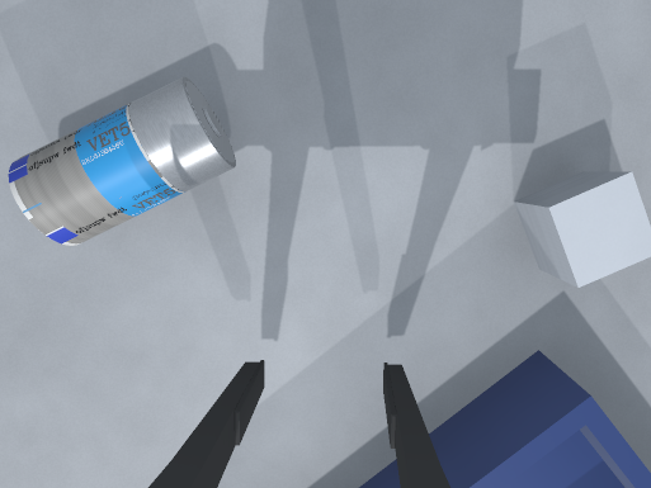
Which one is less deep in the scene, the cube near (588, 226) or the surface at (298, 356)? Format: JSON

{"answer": "cube near (588, 226)"}

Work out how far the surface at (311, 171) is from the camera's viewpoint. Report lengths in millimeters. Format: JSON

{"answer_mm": 174}

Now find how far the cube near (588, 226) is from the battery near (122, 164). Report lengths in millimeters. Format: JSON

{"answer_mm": 149}

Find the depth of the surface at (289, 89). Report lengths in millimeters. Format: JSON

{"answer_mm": 169}

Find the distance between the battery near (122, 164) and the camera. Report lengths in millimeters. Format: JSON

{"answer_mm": 142}

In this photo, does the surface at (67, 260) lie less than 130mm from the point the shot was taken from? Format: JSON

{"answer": false}

